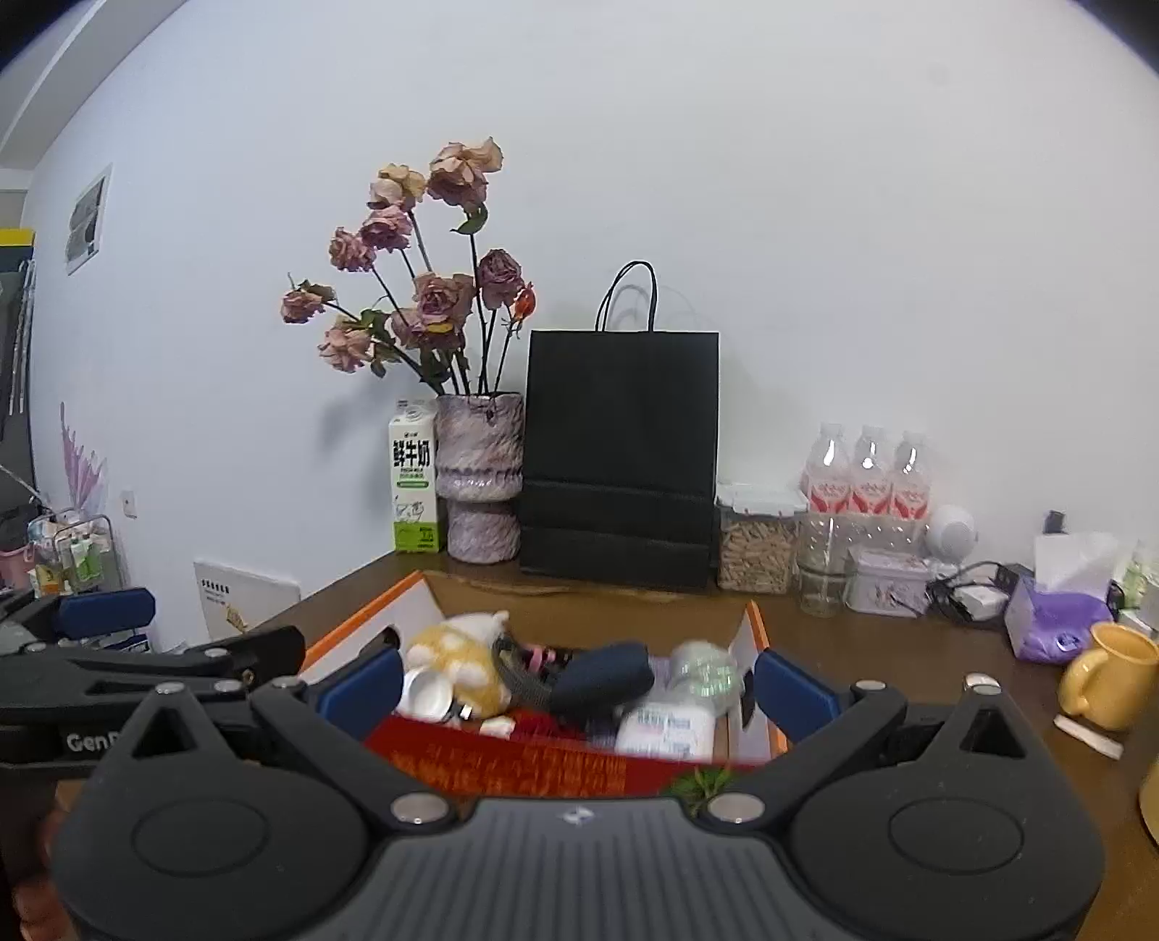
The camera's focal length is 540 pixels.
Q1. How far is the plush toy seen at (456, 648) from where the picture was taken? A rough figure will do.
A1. 42 centimetres

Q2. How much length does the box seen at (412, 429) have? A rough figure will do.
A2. 23 centimetres

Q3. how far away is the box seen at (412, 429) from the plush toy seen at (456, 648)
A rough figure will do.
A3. 45 centimetres

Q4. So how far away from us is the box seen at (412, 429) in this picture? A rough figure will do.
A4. 77 centimetres

